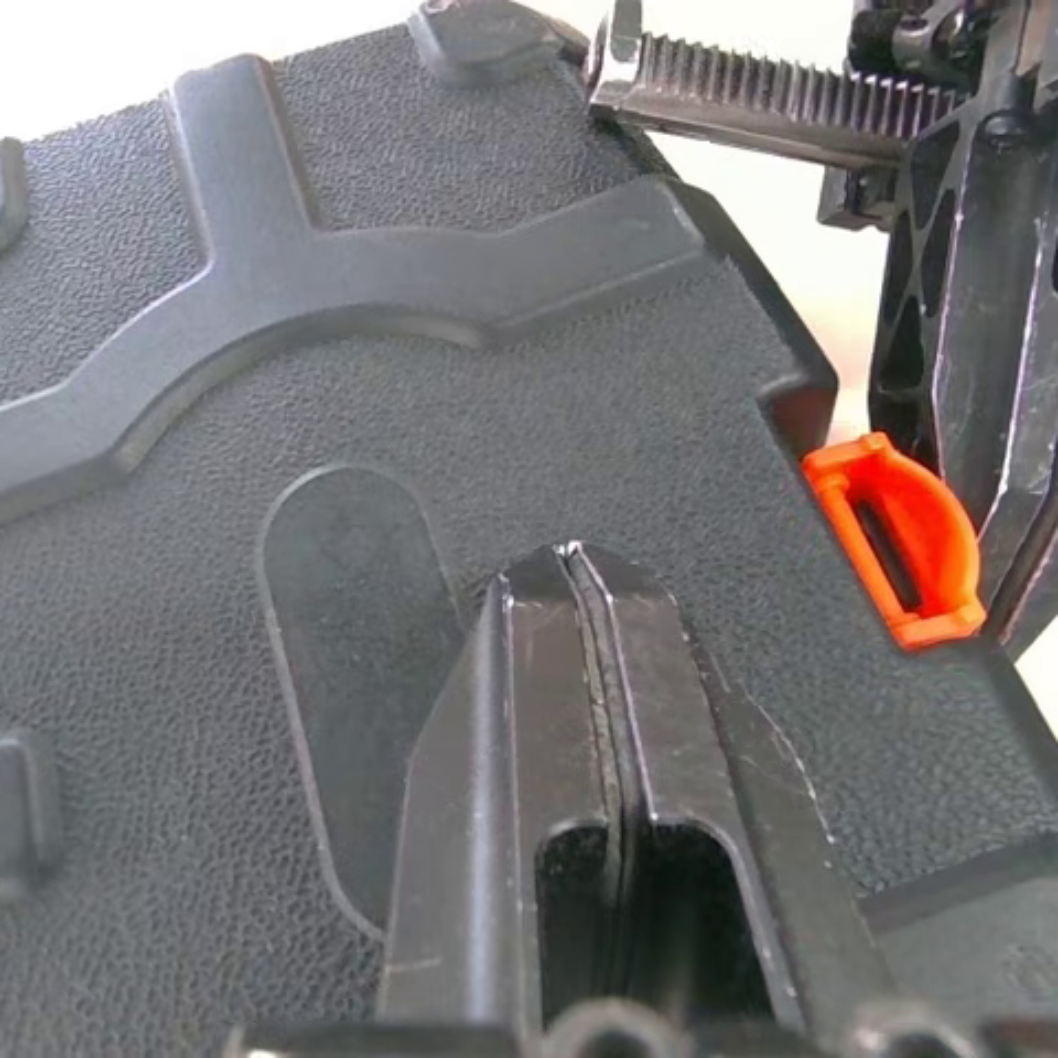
- If a robot wrongly reported which side of the textured lid at pixel [234, 441] the latch at pixel [895, 541] is on, what did it report, right or left?
- left
- After a pan to centre the latch at pixel [895, 541] that goes twice as far as needed, on which side of centre does the latch at pixel [895, 541] end up, right or left?
- left
